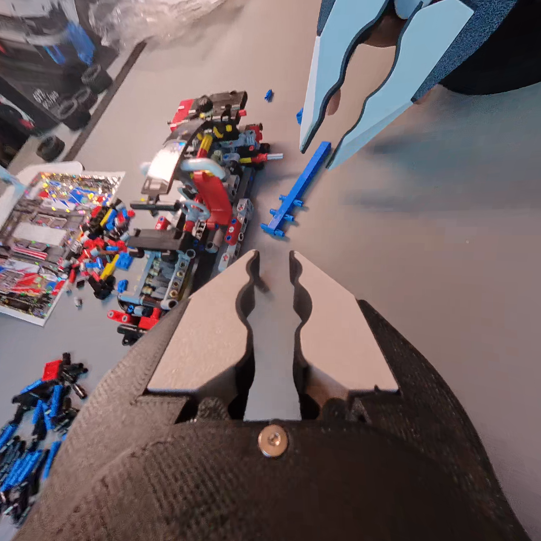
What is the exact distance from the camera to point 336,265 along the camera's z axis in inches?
7.26

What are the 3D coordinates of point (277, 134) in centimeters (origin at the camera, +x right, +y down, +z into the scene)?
(0.8, -14.4, 25.8)

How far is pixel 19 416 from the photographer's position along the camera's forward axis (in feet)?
0.711

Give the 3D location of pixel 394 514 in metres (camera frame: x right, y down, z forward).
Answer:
(0.021, 0.042, 0.039)

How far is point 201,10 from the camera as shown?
1.177 feet

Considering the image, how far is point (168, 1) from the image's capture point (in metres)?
0.348

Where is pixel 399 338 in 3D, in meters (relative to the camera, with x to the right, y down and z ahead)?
(0.042, 0.022, 0.077)

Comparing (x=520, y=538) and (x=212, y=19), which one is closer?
(x=520, y=538)

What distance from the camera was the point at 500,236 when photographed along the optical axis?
156 millimetres

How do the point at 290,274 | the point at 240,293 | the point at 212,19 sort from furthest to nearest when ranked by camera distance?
the point at 212,19
the point at 290,274
the point at 240,293

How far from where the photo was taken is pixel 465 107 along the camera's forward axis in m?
0.199

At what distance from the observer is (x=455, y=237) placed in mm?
164

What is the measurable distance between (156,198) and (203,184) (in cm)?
3.9

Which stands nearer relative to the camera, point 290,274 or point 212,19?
point 290,274

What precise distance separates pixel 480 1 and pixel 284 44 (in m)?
0.263

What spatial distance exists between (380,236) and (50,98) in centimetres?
57.2

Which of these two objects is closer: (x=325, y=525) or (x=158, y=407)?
(x=325, y=525)

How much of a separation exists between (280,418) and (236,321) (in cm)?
10.9

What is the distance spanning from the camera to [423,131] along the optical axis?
0.667 ft

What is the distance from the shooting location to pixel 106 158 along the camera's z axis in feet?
1.140

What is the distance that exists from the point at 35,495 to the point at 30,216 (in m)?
0.317

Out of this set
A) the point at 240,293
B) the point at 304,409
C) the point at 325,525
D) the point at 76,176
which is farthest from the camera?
the point at 76,176

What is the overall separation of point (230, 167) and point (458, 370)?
0.747 feet
